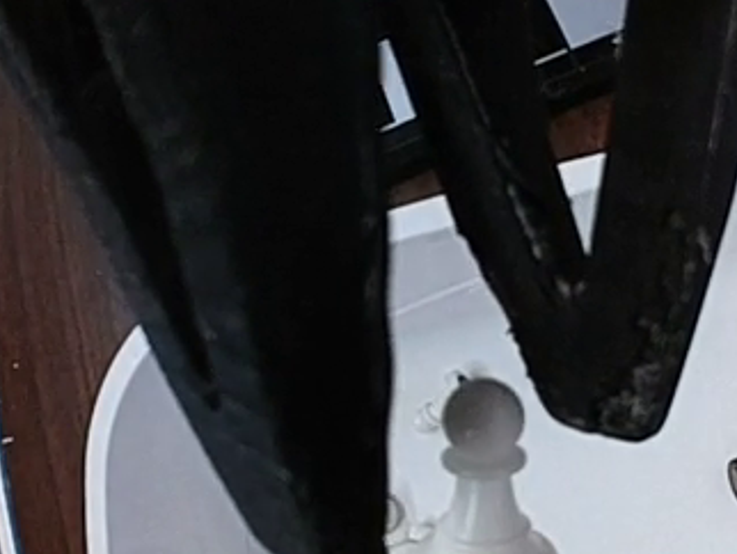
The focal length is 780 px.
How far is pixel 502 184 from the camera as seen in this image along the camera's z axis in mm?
80

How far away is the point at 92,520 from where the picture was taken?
0.671 feet

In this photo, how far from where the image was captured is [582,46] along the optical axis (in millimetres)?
245

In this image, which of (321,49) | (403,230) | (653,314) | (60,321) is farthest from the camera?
(60,321)

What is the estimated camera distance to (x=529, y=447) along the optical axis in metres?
0.243

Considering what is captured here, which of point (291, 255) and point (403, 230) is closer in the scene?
point (291, 255)

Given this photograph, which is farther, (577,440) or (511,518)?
(577,440)

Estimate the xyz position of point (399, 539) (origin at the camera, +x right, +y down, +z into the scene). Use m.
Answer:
(0.009, 0.087, 0.250)

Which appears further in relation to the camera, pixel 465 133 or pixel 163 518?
pixel 163 518

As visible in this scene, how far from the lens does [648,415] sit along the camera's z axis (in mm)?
71

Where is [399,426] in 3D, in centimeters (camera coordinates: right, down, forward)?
(1.0, 5.0, 25.8)

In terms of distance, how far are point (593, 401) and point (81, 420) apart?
0.274 meters

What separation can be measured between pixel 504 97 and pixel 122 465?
0.168 meters

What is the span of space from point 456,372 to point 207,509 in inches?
3.58

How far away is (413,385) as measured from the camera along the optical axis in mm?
258

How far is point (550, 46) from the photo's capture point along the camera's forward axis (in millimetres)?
248

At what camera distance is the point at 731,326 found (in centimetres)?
22.8

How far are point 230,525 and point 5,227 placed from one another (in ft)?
0.597

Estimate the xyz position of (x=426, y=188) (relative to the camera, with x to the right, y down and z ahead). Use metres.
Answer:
(0.020, -0.031, 0.269)

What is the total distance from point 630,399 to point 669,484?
0.590 ft

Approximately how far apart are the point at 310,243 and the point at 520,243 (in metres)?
0.043

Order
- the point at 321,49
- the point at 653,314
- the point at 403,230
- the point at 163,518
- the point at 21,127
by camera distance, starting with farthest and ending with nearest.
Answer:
the point at 21,127
the point at 163,518
the point at 403,230
the point at 653,314
the point at 321,49

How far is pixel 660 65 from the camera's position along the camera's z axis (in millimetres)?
58
